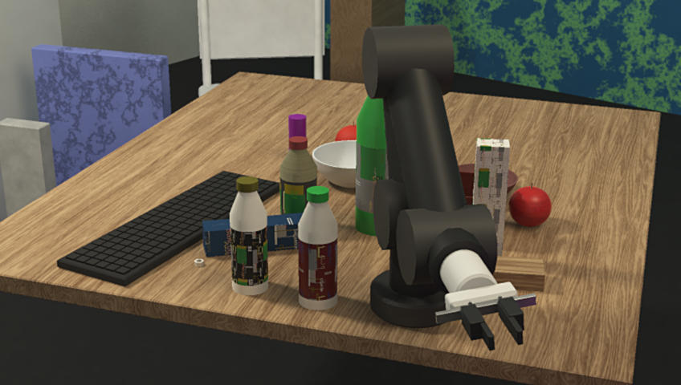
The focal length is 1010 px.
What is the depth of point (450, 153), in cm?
128.7
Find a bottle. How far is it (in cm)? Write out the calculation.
Location: (317, 252)
Edge pixels: (318, 186), (318, 310)
Size in pixels = 310 - 186 = 124 px
Real size ≈ 17.5 cm
Depth = focal length · real size / size in pixels = 1010 · 17.5 / 124 = 142.5 cm
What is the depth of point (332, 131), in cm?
211.7
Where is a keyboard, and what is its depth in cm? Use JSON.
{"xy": [160, 232], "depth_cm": 159.9}
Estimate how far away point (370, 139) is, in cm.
157.3
